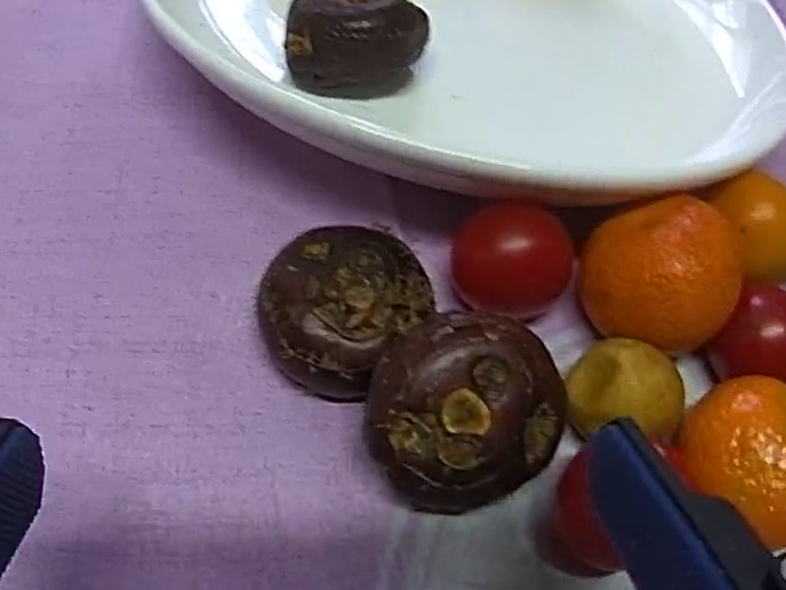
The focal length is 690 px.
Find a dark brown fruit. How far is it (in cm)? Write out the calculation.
Location: (464, 398)
Edge pixels: (373, 455), (554, 364)
Span in pixels = sqrt((554 - 373)**2 + (455 - 364)**2) = 203 px
True span ~ 4.1 cm
Depth = focal length * true span / span in pixels = 690 * 4.1 / 203 = 13.9 cm
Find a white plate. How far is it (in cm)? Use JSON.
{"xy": [632, 68], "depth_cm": 24.0}
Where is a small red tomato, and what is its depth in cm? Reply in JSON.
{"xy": [514, 251], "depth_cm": 16.0}
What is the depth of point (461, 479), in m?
0.13
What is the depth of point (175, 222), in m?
0.19
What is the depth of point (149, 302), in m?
0.17
